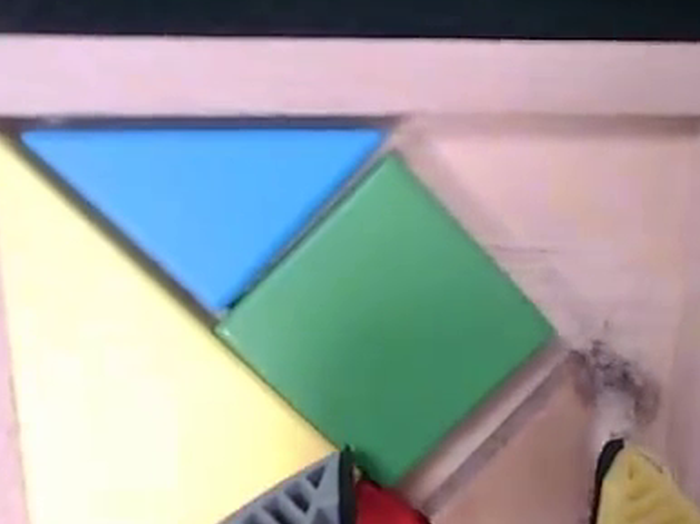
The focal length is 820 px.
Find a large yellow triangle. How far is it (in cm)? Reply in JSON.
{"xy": [124, 399], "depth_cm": 12.0}
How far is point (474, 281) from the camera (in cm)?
11.7
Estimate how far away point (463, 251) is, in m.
0.116
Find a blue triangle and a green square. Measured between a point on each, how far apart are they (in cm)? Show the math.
Blue triangle: at (204, 182), depth ≈ 11.3 cm
Green square: at (387, 320), depth ≈ 11.8 cm
Gap in the image plane ≈ 3.1 cm
Depth gap = 11.8 − 11.3 = 0.5 cm
Distance = √(gap in the image plane² + depth gap²) = √(3.1² + 0.5²) = 3.1 cm
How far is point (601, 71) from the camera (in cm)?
11.6
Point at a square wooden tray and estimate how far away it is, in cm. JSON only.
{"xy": [341, 71], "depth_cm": 11.0}
